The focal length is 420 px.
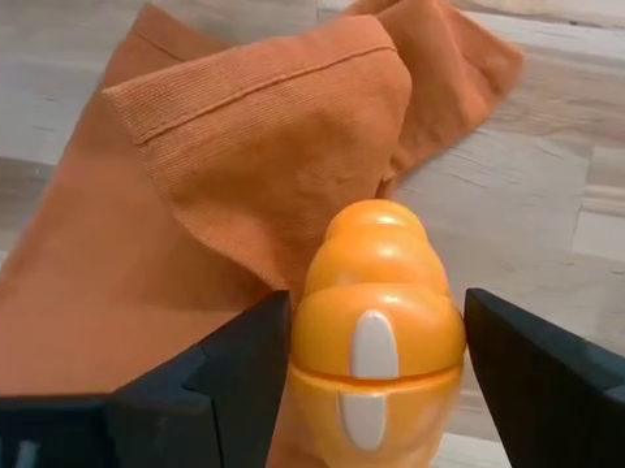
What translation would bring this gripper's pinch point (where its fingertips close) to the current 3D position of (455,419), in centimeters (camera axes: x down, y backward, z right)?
(6.3, -7.3, 4.4)

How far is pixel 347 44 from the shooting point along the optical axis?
129 millimetres

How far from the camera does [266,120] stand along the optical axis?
119 millimetres

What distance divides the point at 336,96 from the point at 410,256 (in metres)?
0.057

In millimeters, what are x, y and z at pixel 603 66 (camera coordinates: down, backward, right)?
(-65, -155, 113)

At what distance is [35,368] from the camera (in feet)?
0.663

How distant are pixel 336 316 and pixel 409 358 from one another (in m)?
0.017

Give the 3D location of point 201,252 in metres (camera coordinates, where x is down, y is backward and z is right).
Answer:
(0.008, -0.186, -0.047)

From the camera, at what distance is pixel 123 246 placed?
193 mm

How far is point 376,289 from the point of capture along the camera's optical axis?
91 mm

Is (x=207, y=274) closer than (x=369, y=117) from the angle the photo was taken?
No

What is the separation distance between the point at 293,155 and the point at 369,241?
0.044 m

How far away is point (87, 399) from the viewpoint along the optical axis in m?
0.037

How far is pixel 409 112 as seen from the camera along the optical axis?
16.0 cm

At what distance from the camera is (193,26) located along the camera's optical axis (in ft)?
0.594

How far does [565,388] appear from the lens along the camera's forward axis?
0.206 ft

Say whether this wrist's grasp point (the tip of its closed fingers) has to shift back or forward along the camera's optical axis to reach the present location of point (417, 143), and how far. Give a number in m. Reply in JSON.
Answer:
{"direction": "forward", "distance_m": 0.056}

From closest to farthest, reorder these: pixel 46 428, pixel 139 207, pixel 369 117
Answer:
pixel 46 428 → pixel 369 117 → pixel 139 207

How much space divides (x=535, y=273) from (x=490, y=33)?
98 millimetres

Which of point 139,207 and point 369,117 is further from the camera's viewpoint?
point 139,207

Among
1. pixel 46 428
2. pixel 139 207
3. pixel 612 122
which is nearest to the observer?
pixel 46 428

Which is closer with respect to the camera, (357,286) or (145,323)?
(357,286)

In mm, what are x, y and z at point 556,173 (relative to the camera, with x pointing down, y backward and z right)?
(-24, -163, 98)

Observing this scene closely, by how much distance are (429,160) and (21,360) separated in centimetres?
20.4

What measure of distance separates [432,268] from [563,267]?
10.2 centimetres

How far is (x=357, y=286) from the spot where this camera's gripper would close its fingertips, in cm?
1.9

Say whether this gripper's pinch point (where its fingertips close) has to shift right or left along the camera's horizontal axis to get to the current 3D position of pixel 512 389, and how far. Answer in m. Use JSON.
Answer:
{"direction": "right", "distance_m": 0.020}
